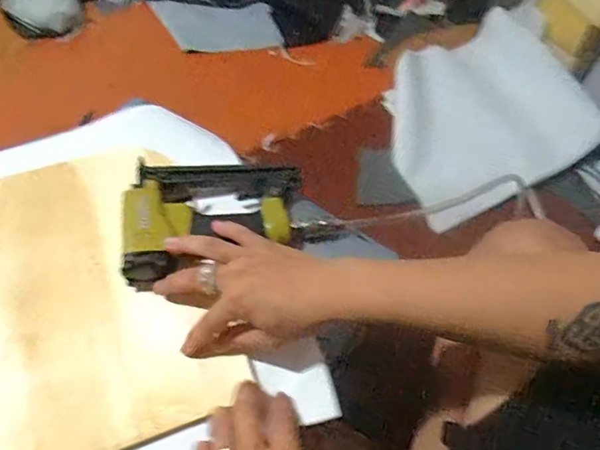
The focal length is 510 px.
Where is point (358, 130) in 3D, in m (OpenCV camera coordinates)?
(0.115, -0.185, 1.004)

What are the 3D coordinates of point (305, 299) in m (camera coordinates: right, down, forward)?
(0.005, 0.062, 0.427)

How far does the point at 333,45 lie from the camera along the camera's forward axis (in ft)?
3.54

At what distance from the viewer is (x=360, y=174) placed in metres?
0.91

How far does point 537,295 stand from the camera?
39.1cm

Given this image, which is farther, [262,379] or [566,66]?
[566,66]

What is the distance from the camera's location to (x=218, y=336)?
1.512ft

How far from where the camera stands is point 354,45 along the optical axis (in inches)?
42.85

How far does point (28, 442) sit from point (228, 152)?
36.7 centimetres

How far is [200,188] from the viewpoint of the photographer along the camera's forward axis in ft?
1.83

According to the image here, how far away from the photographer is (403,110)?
3.388 feet

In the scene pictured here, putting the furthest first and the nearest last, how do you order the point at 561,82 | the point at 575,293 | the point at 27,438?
the point at 561,82, the point at 27,438, the point at 575,293

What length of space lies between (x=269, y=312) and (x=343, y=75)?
750 millimetres

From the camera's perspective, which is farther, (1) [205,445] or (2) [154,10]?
(2) [154,10]

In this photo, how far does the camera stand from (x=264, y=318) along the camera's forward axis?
436 mm

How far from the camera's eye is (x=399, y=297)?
41.8 centimetres

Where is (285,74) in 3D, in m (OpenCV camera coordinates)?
(-0.031, -0.311, 1.061)

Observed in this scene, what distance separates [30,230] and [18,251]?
0.089 feet

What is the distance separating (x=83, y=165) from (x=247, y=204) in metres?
0.20

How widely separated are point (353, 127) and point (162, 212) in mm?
572

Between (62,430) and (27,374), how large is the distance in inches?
2.50

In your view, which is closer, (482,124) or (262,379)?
(262,379)

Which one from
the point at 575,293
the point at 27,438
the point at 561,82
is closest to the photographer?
the point at 575,293
